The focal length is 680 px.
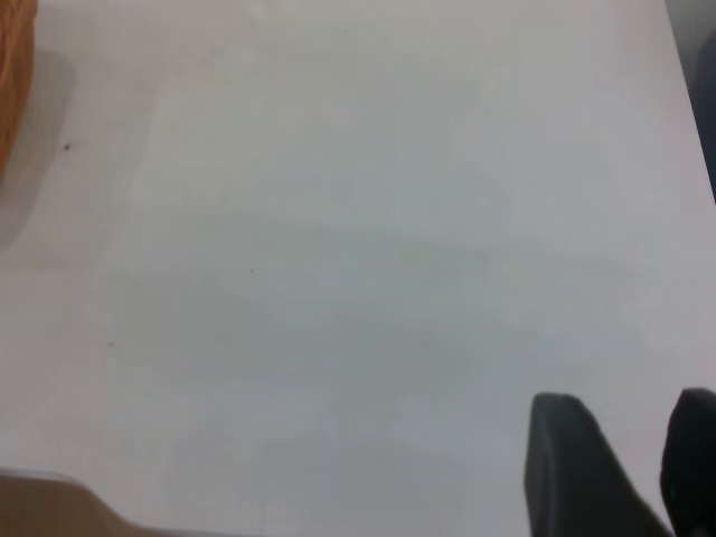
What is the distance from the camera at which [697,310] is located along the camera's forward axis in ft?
1.619

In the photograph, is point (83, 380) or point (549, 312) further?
point (549, 312)

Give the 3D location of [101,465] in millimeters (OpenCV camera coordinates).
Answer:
(-150, 115, 410)

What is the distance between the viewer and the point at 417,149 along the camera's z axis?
0.553 metres

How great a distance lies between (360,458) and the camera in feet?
1.389

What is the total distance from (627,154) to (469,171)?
0.135 m

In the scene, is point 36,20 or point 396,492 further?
point 36,20

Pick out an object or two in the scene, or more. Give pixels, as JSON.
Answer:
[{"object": "basket", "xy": [11, 90]}]

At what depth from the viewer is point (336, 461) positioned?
42.1 centimetres

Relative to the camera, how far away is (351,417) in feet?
1.429

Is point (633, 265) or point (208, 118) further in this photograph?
point (208, 118)

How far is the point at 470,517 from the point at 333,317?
6.11 inches

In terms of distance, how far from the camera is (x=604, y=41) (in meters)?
0.631

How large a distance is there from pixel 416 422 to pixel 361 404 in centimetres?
3.7

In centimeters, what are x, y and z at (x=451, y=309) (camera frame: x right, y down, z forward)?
(7.0, 2.5, 48.0)

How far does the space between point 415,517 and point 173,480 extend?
146mm

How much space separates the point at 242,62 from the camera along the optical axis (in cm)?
58.7

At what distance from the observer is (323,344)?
1.509ft
